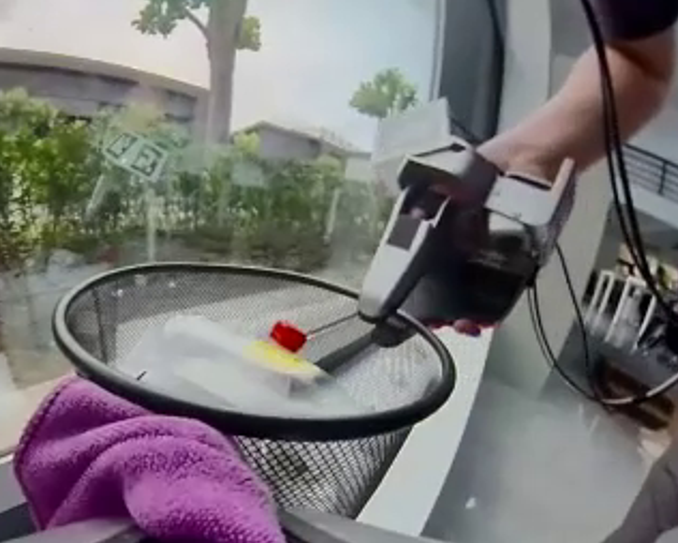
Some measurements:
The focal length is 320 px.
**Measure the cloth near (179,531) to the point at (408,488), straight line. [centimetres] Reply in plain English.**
The cloth near (179,531) and the point at (408,488) are 48.6 cm apart.

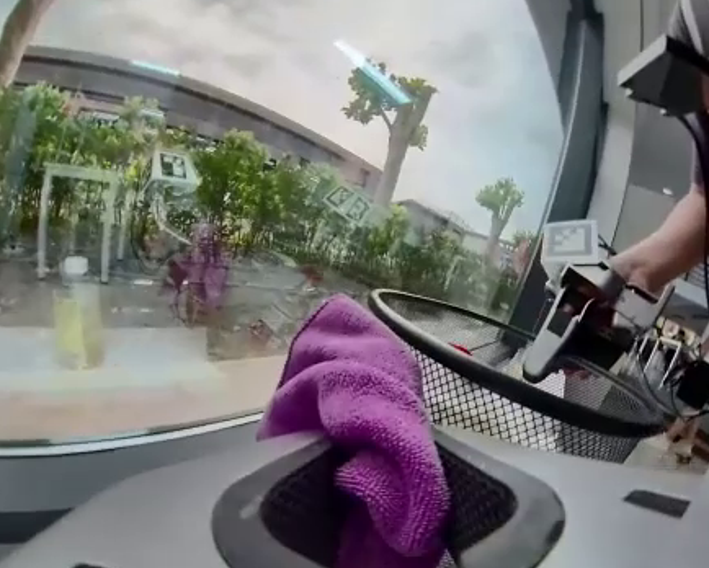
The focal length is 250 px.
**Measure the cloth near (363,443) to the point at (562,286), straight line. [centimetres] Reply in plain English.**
The cloth near (363,443) and the point at (562,286) are 25.6 cm apart.

